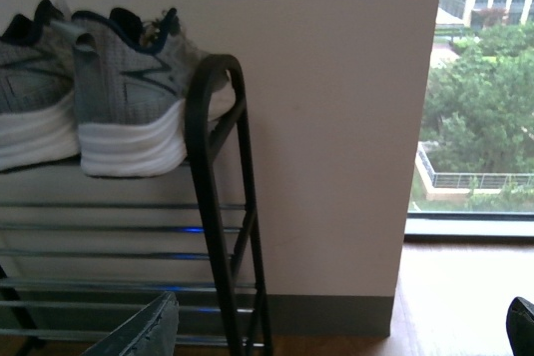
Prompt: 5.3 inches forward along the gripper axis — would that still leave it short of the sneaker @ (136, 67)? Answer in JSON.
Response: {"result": true}

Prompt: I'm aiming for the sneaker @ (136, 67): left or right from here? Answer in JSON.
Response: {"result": "left"}

